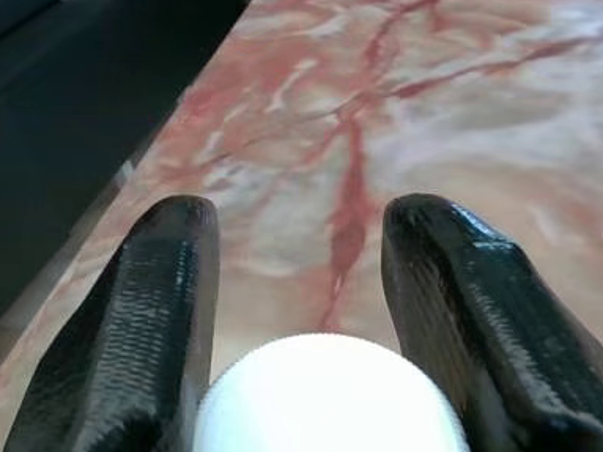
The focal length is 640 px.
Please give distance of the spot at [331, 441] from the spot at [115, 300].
25 mm.
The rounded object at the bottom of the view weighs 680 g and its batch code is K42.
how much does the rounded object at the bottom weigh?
It weighs 680 g.
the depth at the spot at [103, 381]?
58 mm.
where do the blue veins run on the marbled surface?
The veins are reddish, not blue.
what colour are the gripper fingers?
Black.
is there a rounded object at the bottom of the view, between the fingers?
Yes, there is.
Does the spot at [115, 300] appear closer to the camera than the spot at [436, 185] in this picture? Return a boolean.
True
